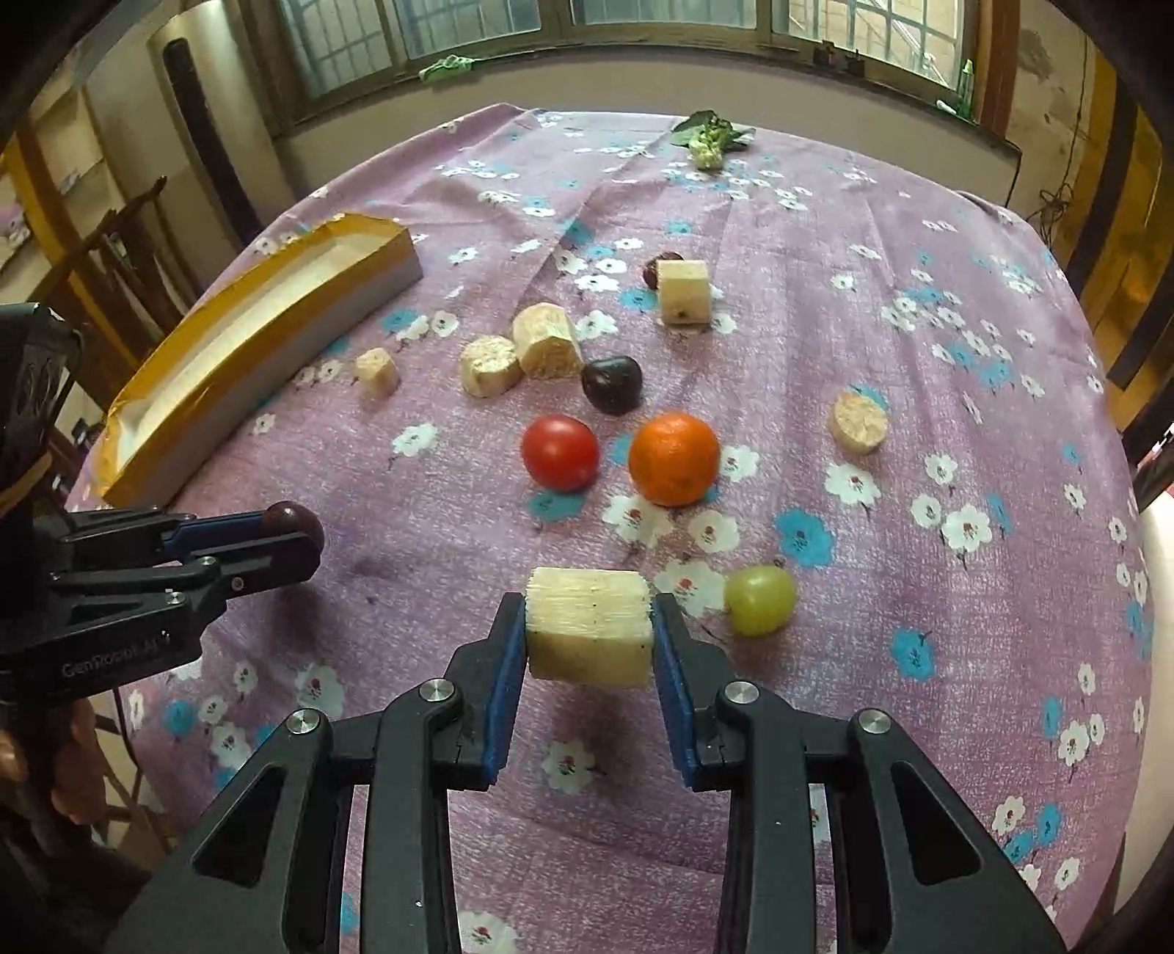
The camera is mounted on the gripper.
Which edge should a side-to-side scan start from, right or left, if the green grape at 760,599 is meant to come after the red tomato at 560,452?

left

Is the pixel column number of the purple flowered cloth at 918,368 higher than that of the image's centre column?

yes

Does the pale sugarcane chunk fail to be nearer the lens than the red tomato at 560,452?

no

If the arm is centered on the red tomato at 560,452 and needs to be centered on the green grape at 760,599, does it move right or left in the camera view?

right

